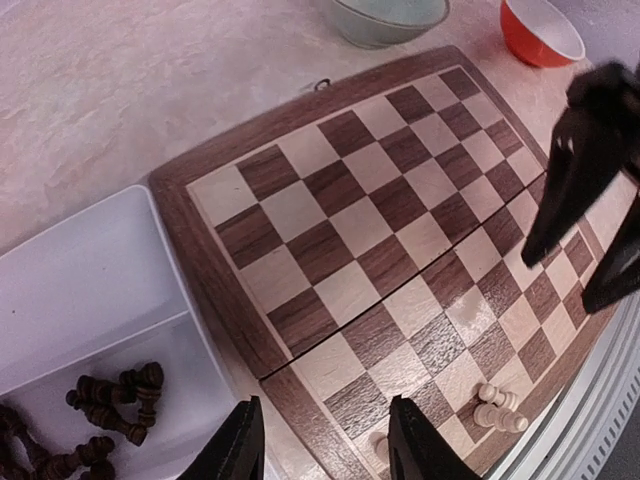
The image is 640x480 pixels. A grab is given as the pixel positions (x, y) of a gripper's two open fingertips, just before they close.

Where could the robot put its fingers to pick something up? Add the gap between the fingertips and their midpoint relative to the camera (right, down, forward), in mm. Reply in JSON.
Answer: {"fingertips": [[480, 440], [499, 388]], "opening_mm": 35, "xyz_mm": [105, 109, 185]}

